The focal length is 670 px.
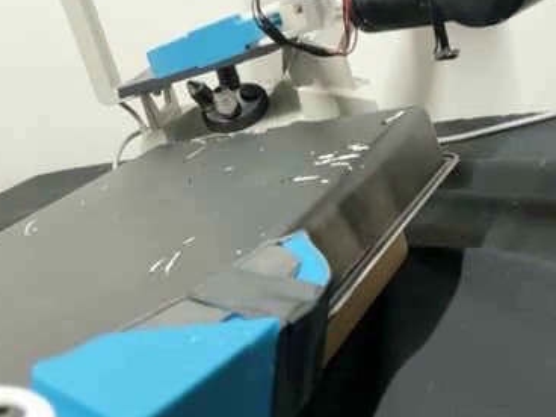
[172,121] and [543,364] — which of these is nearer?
[543,364]

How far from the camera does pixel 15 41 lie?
112.9cm

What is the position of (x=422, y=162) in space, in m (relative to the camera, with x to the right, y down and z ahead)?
(0.091, -0.030, 0.446)

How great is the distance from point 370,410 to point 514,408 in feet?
0.22

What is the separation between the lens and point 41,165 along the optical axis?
48.41 inches

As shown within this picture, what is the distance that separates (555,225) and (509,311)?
0.11 m

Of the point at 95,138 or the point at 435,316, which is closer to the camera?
the point at 435,316

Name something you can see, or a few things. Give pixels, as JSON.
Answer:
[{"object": "flat dark scratched slab", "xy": [177, 221]}]

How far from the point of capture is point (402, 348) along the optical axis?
0.40 meters

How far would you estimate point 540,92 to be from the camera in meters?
0.73

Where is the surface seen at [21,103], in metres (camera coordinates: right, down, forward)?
(-0.466, -0.191, 1.186)

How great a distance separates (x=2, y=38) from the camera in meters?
1.14

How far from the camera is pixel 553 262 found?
1.457 feet

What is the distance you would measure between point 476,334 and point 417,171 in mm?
105

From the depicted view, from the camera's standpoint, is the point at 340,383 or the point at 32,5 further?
the point at 32,5

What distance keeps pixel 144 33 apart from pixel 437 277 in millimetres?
686

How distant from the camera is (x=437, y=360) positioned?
384mm

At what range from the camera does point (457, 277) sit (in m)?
0.46
